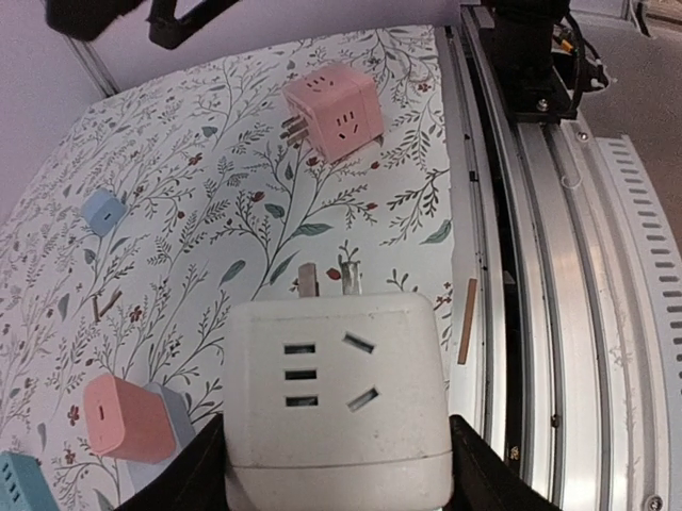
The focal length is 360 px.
Relative to the camera, is the spot at pixel (x=467, y=327) farther off than the spot at pixel (x=32, y=371)?
A: Yes
B: No
Answer: B: No
Relative to the camera, is the spot at pixel (x=545, y=103) farther off than the spot at pixel (x=183, y=455)?
A: Yes
B: No
Answer: A: Yes
Relative to the camera, is the spot at pixel (x=392, y=400) farther off than the spot at pixel (x=74, y=230)?
A: No
B: Yes
Answer: A: No
What's the distance from my viewpoint to the spot at pixel (x=363, y=198)?
A: 395 mm
B: 273 mm
Answer: B: 273 mm
Can you measure the spot at pixel (x=32, y=371) to the spot at pixel (x=74, y=230)?
A: 81 mm
B: 177 mm
Answer: B: 177 mm
